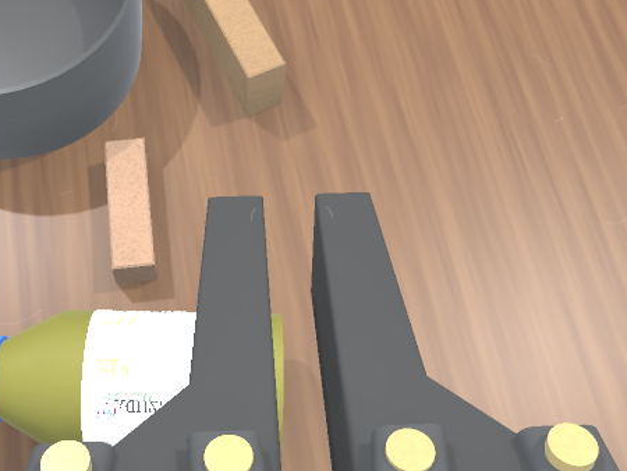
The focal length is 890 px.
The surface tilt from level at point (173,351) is 10°.
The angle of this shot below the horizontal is 67°.
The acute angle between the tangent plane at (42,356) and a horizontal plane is 28°.
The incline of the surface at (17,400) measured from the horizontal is 45°.
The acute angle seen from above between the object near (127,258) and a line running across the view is 81°.
